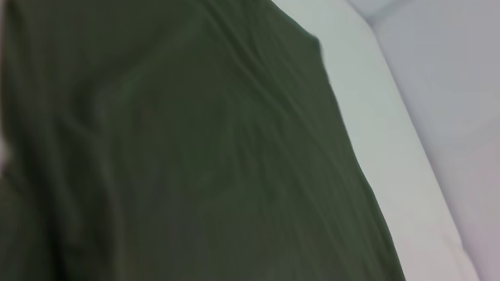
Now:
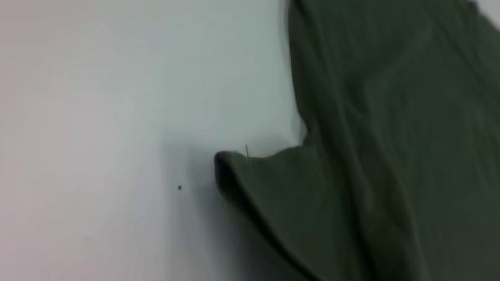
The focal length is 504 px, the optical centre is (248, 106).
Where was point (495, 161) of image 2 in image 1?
[254, 150]
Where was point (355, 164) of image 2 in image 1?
[57, 191]
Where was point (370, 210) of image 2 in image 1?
[71, 240]
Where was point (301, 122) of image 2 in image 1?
[3, 146]
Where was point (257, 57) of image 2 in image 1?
out of view
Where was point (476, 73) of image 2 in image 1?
[248, 61]
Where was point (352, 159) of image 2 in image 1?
[54, 186]
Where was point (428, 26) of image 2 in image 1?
[198, 16]
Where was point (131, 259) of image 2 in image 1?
out of view
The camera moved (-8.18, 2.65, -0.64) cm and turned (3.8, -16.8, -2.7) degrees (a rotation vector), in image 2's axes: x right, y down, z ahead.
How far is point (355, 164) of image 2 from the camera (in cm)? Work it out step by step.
Match in image 1: (57, 191)
Lens distortion: small
With the camera's turn undone = (57, 191) rotated by (-3.8, 16.8, 2.7) degrees = (208, 214)
Disparity in x = 208 - 355 = -147 px
Pixels from centre = 208 - 248 = -40 px
Depth = (focal length * move right - pixels from centre * move ahead) / disparity = (504 * (-8.18) - (-40) * (-0.64)) / (-147) = (-4122.72 - 25.6) / (-147) = -4148.32 / (-147) = 28.2 cm
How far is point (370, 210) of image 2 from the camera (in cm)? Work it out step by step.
Match in image 1: (71, 240)
Lens distortion: small
With the camera's turn undone = (71, 240) rotated by (-3.8, 16.8, 2.7) degrees = (217, 263)
Disparity in x = 217 - 370 = -153 px
Pixels from centre = 217 - 248 = -31 px
Depth = (focal length * move right - pixels from centre * move ahead) / disparity = (504 * (-8.18) - (-31) * (-0.64)) / (-153) = (-4122.72 - 19.84) / (-153) = -4142.56 / (-153) = 27.1 cm
